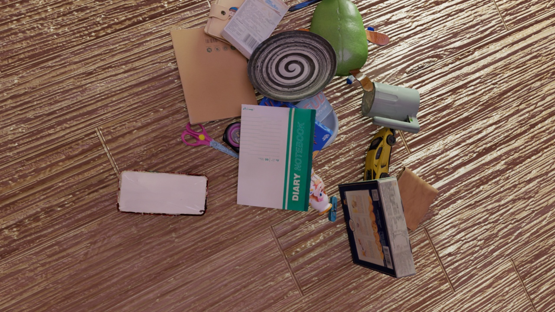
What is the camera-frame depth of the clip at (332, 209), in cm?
86.8
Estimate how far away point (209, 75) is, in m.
0.827
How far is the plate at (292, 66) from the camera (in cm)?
79.4
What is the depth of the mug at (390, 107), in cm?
87.2
